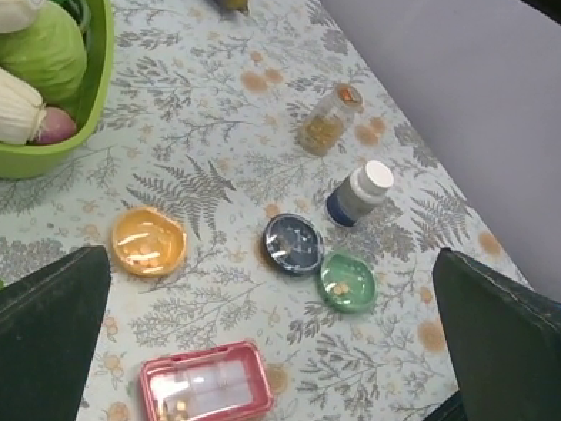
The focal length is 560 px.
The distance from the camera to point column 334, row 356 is 59.3 cm.
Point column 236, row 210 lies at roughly 63.4 cm from the camera.
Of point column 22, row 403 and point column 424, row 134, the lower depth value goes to point column 22, row 403.
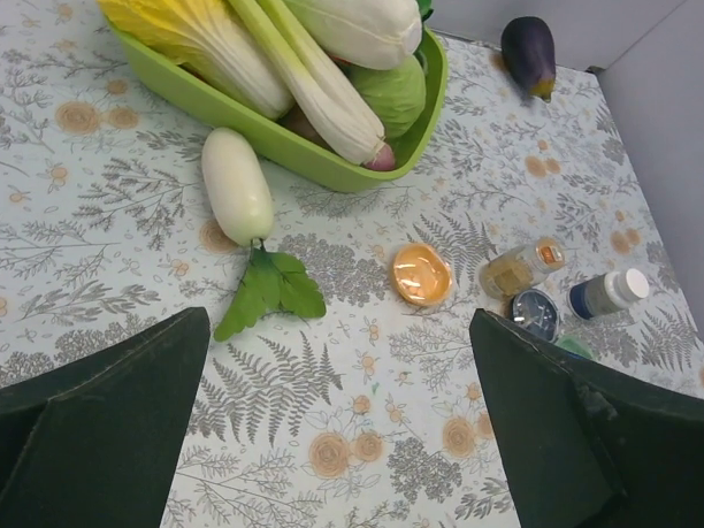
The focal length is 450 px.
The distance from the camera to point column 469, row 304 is 54.8 cm.
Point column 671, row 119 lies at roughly 78.2 cm from the camera.
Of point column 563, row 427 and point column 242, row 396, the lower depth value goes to point column 563, row 427.
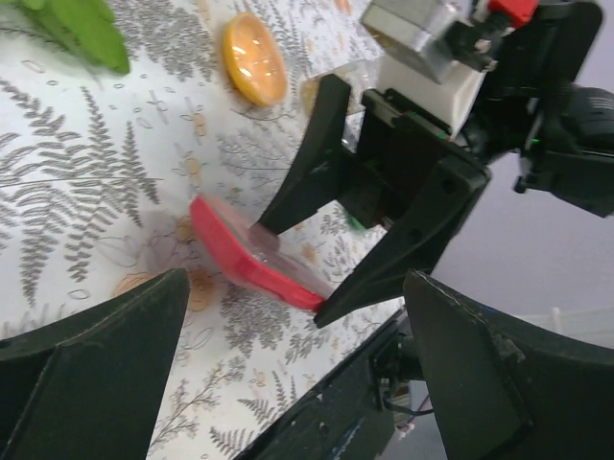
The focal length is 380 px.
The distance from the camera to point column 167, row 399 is 21.0 cm.
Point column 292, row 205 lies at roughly 26.4 cm from the camera.
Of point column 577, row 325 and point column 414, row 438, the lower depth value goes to point column 577, row 325.
